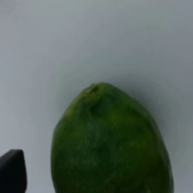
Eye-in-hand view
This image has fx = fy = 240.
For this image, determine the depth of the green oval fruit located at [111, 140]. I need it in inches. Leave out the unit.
4.0
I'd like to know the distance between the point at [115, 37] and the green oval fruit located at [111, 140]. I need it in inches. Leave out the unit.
2.6
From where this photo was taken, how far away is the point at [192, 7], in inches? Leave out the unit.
5.3
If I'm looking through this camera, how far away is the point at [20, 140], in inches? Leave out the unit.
6.5
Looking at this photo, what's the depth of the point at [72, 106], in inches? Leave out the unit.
4.5
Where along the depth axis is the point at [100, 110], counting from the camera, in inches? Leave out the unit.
4.1
